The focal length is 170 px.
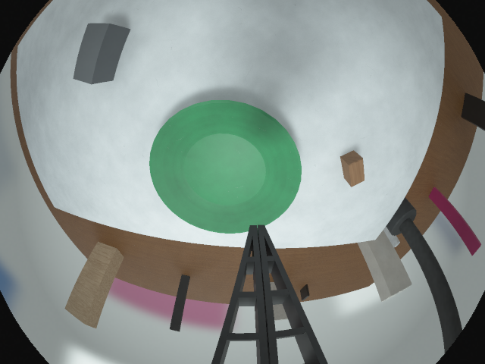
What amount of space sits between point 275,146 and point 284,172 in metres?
0.036

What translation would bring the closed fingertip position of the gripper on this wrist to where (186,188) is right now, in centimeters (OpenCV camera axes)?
(-8.6, -2.6, 10.9)

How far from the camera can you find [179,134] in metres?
0.168

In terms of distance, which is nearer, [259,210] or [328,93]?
[328,93]

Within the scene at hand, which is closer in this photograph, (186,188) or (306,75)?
(306,75)

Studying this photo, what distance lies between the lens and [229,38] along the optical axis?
12.2 cm

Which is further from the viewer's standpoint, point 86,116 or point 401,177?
point 401,177

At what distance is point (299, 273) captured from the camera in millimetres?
2360

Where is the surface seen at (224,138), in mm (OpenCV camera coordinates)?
(-20, -48, 182)

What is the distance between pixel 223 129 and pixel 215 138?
16 mm

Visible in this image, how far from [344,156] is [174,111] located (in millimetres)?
218

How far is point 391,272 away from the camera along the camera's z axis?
715 millimetres

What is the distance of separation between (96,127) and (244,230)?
0.278 metres

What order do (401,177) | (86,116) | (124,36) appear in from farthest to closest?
(401,177), (86,116), (124,36)

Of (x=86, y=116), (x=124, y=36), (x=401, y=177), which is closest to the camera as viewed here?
(x=124, y=36)

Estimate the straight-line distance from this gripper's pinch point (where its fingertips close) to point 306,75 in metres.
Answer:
0.163

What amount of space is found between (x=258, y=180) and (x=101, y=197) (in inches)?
12.20

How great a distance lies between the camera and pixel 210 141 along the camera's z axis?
0.183m

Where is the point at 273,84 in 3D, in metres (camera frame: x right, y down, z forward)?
(0.033, -0.102, 0.150)

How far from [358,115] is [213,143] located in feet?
0.607

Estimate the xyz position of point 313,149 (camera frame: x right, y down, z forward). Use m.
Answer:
(0.088, -0.040, 0.190)

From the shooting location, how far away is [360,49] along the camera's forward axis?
0.366 feet

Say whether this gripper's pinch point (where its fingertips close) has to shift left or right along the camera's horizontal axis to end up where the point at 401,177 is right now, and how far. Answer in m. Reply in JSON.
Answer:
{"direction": "right", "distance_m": 0.284}

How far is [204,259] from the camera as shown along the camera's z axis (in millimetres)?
2093

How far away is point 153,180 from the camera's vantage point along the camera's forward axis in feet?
0.626

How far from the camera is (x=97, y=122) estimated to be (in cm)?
16.5
